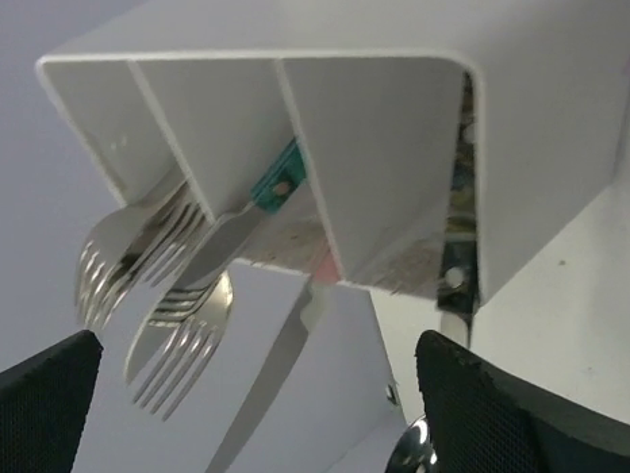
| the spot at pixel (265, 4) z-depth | 7 in. |
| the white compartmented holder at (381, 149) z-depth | 7 in. |
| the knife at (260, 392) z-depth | 8 in. |
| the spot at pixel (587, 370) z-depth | 11 in. |
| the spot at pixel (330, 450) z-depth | 24 in. |
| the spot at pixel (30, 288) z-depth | 12 in. |
